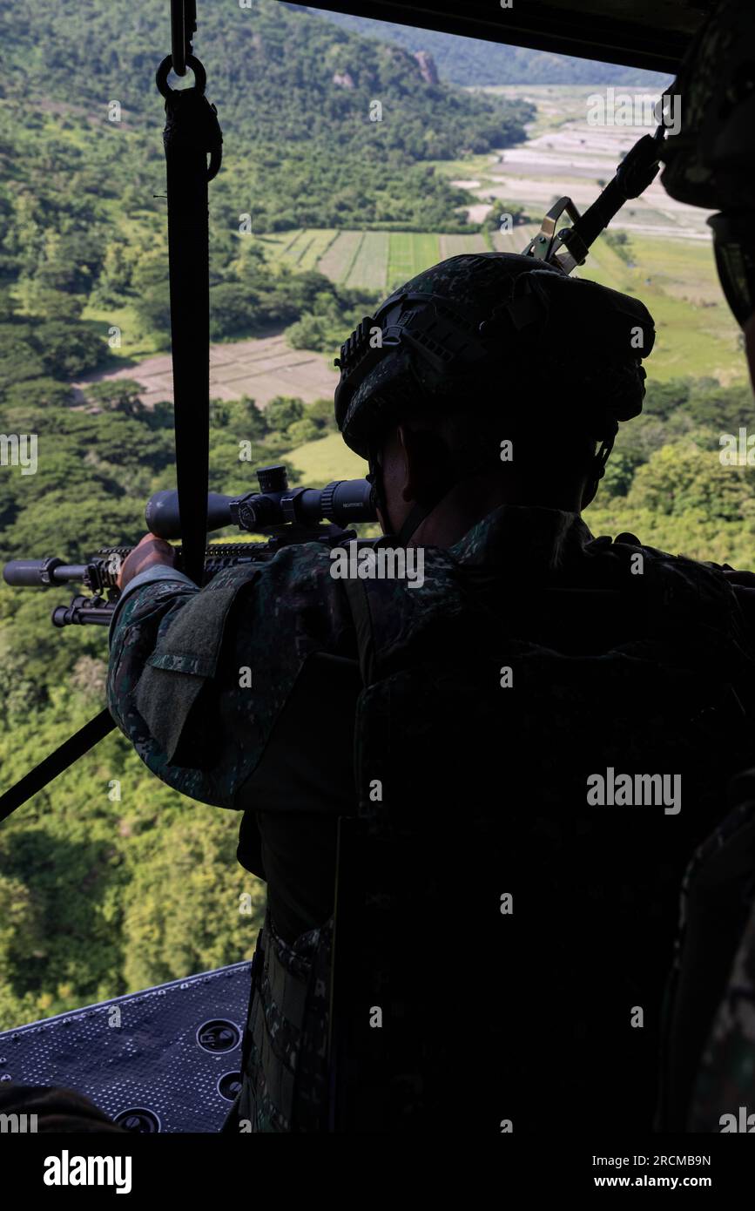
Please tell me how long the camouflage helmet at (x=493, y=344) is. (in cm) The estimate for the length of the camouflage helmet at (x=493, y=344) is 27 centimeters.
Please work out how wide the black webbing strap at (x=189, y=294) is. (in cm) To fit around the black webbing strap at (x=189, y=294), the fingers should spread 4 centimeters.
Which one's further back, the black webbing strap at (x=189, y=294) or the camouflage helmet at (x=493, y=344)? Between the camouflage helmet at (x=493, y=344) and the black webbing strap at (x=189, y=294), the one that lies farther from the camera is the black webbing strap.
